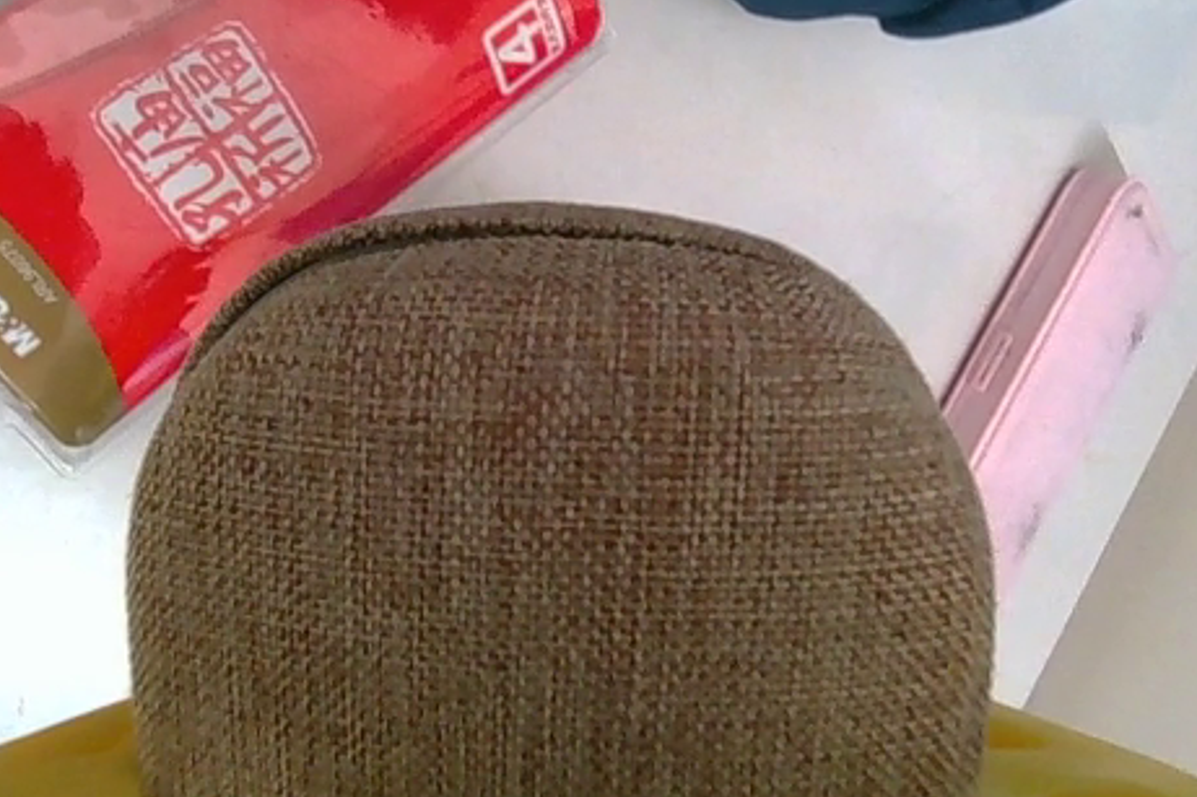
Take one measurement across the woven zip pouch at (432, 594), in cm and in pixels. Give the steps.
True size ≈ 5.6 cm
Edges: (128, 594), (990, 594)
Size in pixels = 990 - 128 = 862 px
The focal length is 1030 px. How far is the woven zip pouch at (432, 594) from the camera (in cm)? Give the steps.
Depth = focal length × true size / size in pixels = 1030 × 5.6 / 862 = 6.7 cm
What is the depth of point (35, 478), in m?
0.21
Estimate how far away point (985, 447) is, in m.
0.42
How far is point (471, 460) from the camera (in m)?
0.06
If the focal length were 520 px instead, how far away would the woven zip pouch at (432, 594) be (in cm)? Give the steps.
Depth = focal length × true size / size in pixels = 520 × 5.6 / 862 = 3.4 cm
